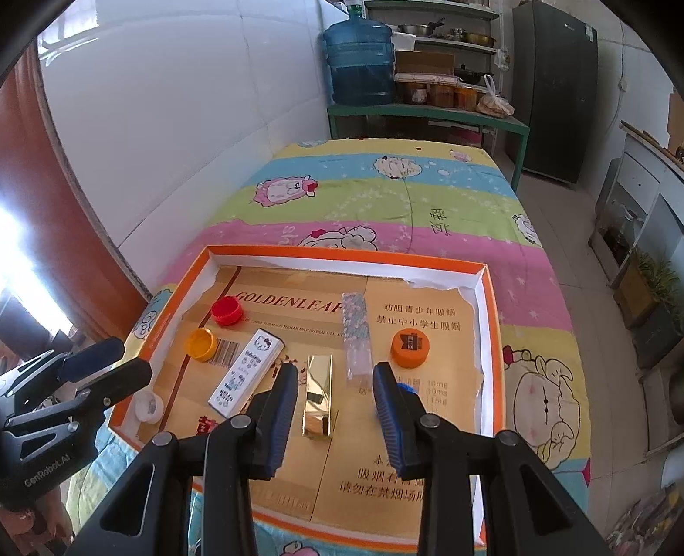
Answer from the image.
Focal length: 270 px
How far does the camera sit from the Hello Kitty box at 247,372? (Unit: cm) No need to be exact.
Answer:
19 cm
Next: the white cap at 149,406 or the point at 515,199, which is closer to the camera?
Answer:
the white cap at 149,406
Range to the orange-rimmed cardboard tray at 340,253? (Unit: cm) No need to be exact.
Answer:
25 cm
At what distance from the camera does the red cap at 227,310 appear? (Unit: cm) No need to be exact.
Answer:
24 cm
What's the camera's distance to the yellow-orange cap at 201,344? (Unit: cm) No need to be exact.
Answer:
21 cm
